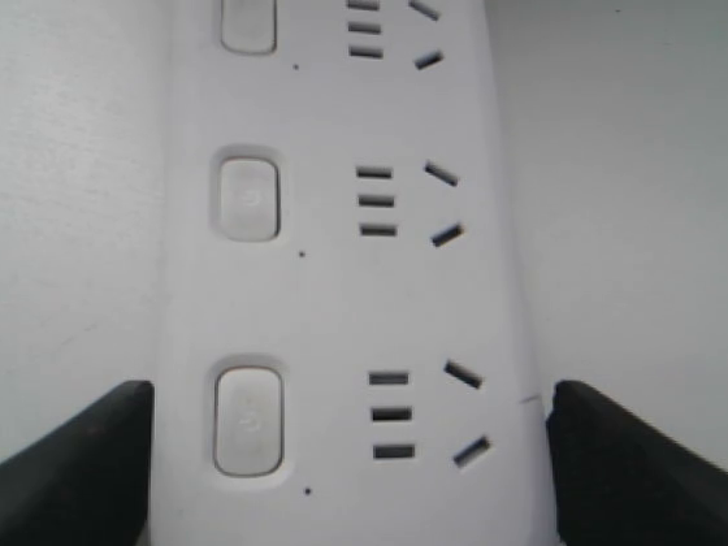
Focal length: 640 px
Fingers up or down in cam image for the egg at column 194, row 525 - Not in the image.
strip (x, y) - column 352, row 299
